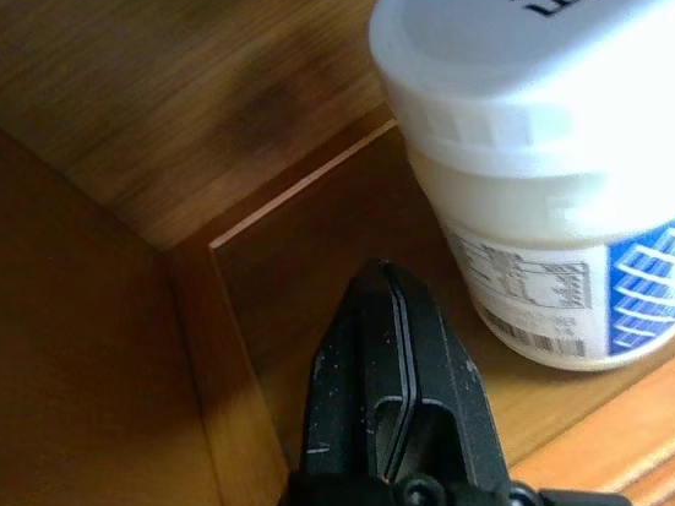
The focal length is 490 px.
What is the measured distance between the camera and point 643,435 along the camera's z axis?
0.371 ft

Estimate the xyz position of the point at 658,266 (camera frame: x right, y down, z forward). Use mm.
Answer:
(62, 3, 91)

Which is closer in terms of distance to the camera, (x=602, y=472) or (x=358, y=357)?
(x=358, y=357)

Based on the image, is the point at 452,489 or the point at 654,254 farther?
the point at 654,254

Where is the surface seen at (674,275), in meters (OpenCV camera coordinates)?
(0.068, 0.004, 0.095)

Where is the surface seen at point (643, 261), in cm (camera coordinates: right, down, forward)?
(5.7, 0.2, 8.8)

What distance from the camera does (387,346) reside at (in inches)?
3.03

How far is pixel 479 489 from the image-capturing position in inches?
2.41

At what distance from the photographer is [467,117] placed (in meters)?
0.07

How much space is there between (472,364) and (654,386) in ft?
0.23

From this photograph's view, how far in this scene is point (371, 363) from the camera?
0.07m

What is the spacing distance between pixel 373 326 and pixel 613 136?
4.5 cm

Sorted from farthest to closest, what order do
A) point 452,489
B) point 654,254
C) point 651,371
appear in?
1. point 651,371
2. point 654,254
3. point 452,489

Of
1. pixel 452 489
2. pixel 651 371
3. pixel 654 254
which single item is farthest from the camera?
pixel 651 371

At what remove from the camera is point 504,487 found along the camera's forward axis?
0.06 m

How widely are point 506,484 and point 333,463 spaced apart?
23 millimetres

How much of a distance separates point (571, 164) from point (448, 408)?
0.04m

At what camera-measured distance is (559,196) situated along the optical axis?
7.4 cm

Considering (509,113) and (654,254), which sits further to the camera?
(654,254)

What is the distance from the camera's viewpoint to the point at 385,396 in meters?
0.07

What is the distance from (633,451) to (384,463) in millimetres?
74

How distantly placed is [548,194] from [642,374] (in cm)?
7.6

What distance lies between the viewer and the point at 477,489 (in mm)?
61
